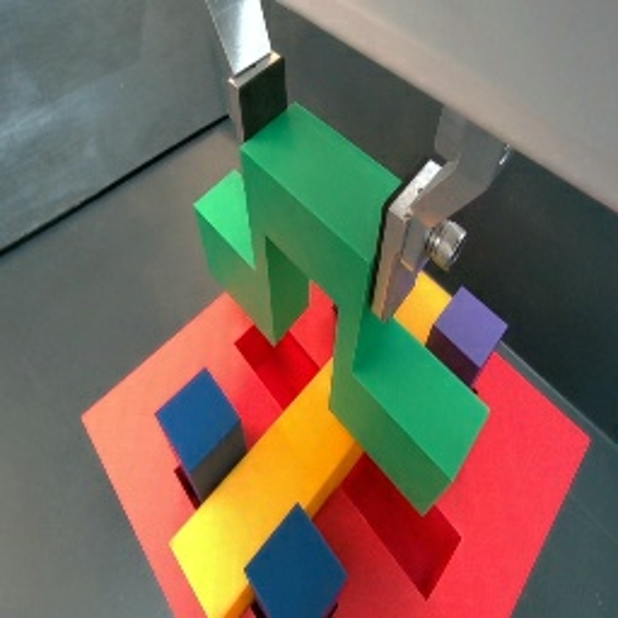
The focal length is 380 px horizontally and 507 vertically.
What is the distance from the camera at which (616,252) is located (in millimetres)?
250

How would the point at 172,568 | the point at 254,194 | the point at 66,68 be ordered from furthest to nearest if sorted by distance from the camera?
the point at 66,68, the point at 172,568, the point at 254,194

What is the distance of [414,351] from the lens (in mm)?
171

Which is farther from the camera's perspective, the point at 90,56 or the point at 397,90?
the point at 90,56

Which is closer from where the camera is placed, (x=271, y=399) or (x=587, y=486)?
(x=271, y=399)

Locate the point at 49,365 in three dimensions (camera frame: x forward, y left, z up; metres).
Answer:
(0.314, 0.213, -0.036)

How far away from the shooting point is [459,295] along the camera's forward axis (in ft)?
0.71

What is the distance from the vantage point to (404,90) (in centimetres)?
32.4

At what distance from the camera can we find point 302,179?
0.14 metres

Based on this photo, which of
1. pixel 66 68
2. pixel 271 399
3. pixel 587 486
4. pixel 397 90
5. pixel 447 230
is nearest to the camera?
pixel 447 230

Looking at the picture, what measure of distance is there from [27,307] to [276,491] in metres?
0.29

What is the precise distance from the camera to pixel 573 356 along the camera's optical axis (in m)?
0.29

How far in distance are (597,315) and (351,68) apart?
0.843ft

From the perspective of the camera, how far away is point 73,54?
0.40 m

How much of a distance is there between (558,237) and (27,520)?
40.6 cm

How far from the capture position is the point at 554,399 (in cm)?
31.0

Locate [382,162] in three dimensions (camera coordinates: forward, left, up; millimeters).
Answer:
(372, -80, 108)

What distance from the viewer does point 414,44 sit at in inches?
2.79

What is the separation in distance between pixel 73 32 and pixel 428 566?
49.9cm

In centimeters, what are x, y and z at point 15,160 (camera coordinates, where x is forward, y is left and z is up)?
(37.2, 28.5, 11.1)

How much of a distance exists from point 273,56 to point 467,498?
0.667 feet

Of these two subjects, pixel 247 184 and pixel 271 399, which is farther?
pixel 271 399

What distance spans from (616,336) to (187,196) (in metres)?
0.40
